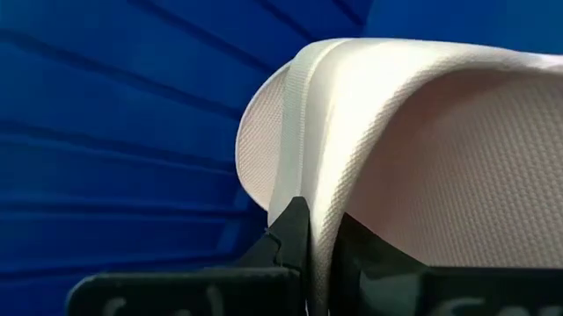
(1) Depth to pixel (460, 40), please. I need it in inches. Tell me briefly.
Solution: The distance from the camera to pixel (460, 40) is 6.0 in.
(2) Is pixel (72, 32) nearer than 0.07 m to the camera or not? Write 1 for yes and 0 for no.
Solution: 0
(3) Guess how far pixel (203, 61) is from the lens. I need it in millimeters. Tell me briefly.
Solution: Pixel (203, 61) sits 131 mm from the camera.
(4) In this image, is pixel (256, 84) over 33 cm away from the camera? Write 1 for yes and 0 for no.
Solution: 0
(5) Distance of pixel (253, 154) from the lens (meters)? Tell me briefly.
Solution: Looking through the camera, pixel (253, 154) is about 0.163 m away.
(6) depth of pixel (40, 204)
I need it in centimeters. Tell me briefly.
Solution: The camera sees pixel (40, 204) at a depth of 11.0 cm.
